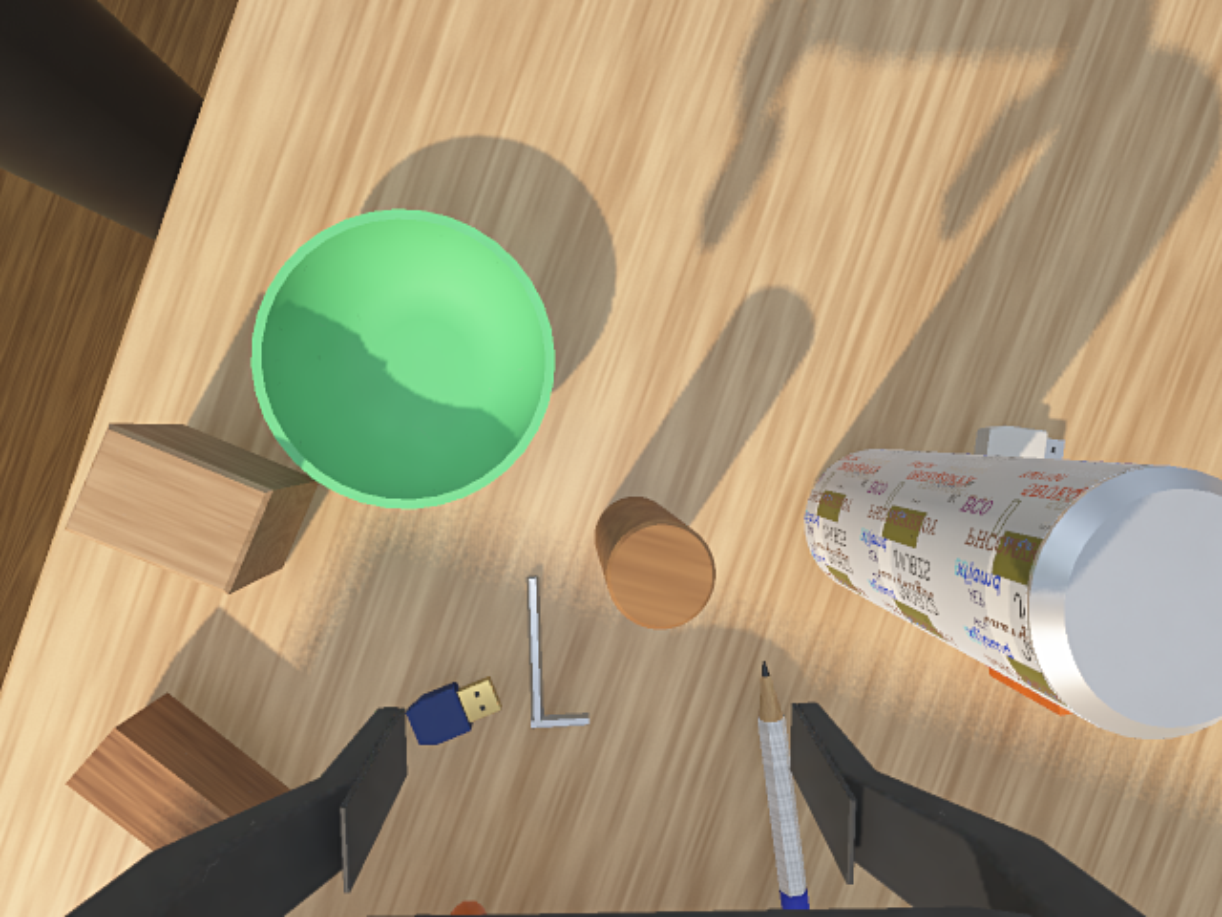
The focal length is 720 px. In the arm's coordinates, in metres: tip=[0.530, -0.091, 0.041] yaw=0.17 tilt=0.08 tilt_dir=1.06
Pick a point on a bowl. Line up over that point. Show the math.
Bowl: pixel (403, 358)
Spot straight below the gripper: (581, 594)
Gap right in the image ≈ -0.061 m
Gap up in the image ≈ 0.086 m
Image right, in the arm's axes = (cos(yaw), sin(yaw)) = (cos(0.17), sin(0.17)) = (0.986, 0.169)
Image up, in the arm's axes = (-sin(yaw), cos(yaw)) = (-0.169, 0.986)
Move = gap right · image right + gap up · image up = -0.061 · (0.986, 0.169) + 0.086 · (-0.169, 0.986) = (-0.075, 0.074) m
New position = tip + move = (0.530, -0.091) + (-0.075, 0.074) = (0.455, -0.017) m
Length of the move = √((-0.075)² + 0.074²) = 0.105 m
Already lined up (within 0.02 m)? 0.105 ≥ 0.02, so no
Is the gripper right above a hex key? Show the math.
Hex key: pixel (537, 667)
Spot straight below the gripper: (581, 594)
Gap right in the image ≈ -0.016 m
Gap up in the image ≈ -0.025 m
Image right, in the arm's axes = (cos(yaw), sin(yaw)) = (cos(0.17), sin(0.17)) = (0.986, 0.169)
Image up, in the arm's axes = (-sin(yaw), cos(yaw)) = (-0.169, 0.986)
Move = gap right · image right + gap up · image up = -0.016 · (0.986, 0.169) + (-0.025) · (-0.169, 0.986) = (-0.012, -0.027) m
New position = tip + move = (0.530, -0.091) + (-0.012, -0.027) = (0.518, -0.118) m
Length of the move = √((-0.012)² + (-0.027)²) = 0.030 m
Lined up (within 0.02 m)? 0.030 ≥ 0.02, so no
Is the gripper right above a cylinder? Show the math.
Cylinder: pixel (653, 564)
Spot straight below the gripper: (581, 594)
Gap right in the image ≈ 0.017 m
Gap up in the image ≈ 0.024 m
Image right, in the arm's axes = (cos(yaw), sin(yaw)) = (cos(0.17), sin(0.17)) = (0.986, 0.169)
Image up, in the arm's axes = (-sin(yaw), cos(yaw)) = (-0.169, 0.986)
Move = gap right · image right + gap up · image up = 0.017 · (0.986, 0.169) + 0.024 · (-0.169, 0.986) = (0.013, 0.027) m
New position = tip + move = (0.530, -0.091) + (0.013, 0.027) = (0.543, -0.064) m
Length of the move = √(0.013² + 0.027²) = 0.030 m
Lined up (within 0.02 m)? 0.030 ≥ 0.02, so no
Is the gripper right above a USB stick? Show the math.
USB stick: pixel (451, 711)
Spot straight below the gripper: (581, 594)
Gap right in the image ≈ -0.046 m
Gap up in the image ≈ -0.039 m
Image right, in the arm's axes = (cos(yaw), sin(yaw)) = (cos(0.17), sin(0.17)) = (0.986, 0.169)
Image up, in the arm's axes = (-sin(yaw), cos(yaw)) = (-0.169, 0.986)
Move = gap right · image right + gap up · image up = -0.046 · (0.986, 0.169) + (-0.039) · (-0.169, 0.986) = (-0.039, -0.046) m
New position = tip + move = (0.530, -0.091) + (-0.039, -0.046) = (0.491, -0.137) m
Length of the move = √((-0.039)² + (-0.046)²) = 0.060 m
Lined up (within 0.02 m)? 0.060 ≥ 0.02, so no
